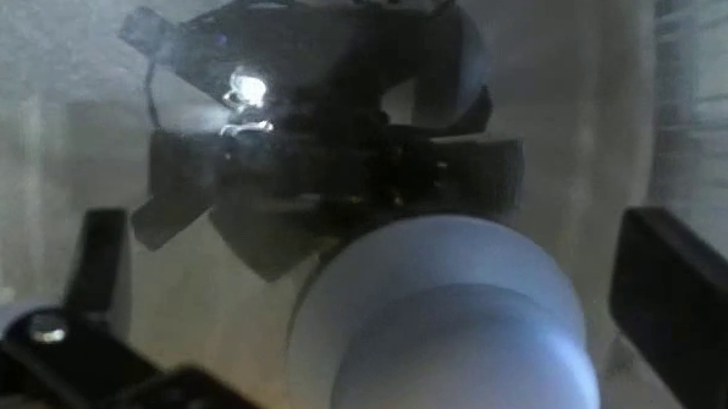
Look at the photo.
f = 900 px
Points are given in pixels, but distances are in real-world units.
- how far apart point 44,404 and point 327,150
- 12.1 centimeters
- how far away is point 589,126 from point 574,12
- 2.7 centimeters
- what depth is point 327,150 at
- 21.5 centimeters
